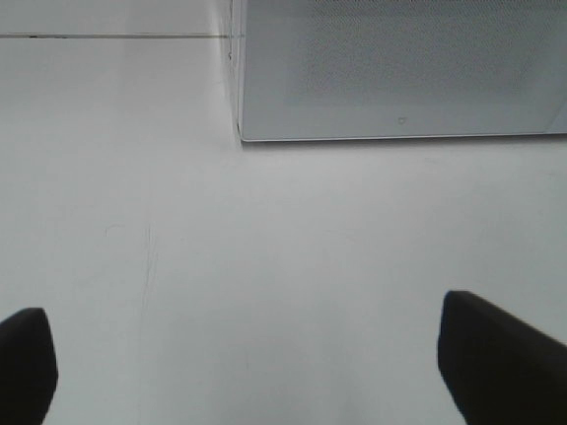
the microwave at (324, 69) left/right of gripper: right
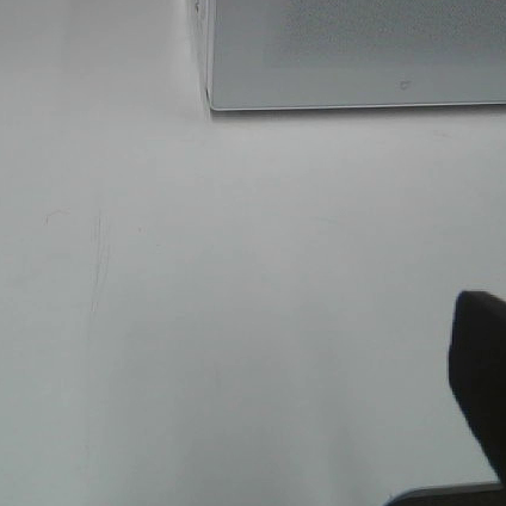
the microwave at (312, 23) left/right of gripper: right
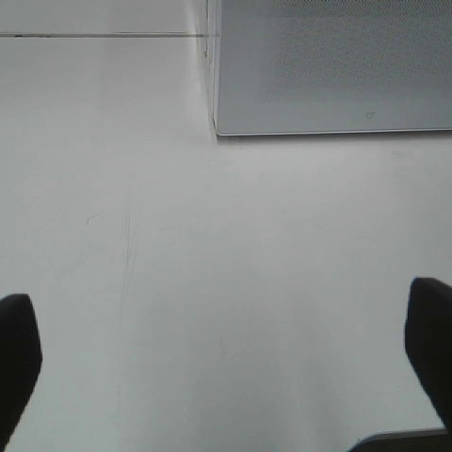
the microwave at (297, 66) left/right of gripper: right
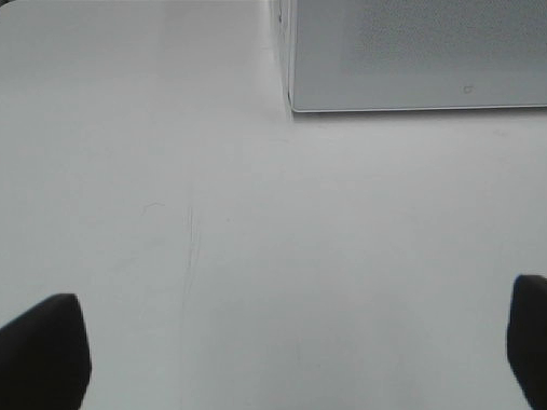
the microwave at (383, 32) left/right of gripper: right
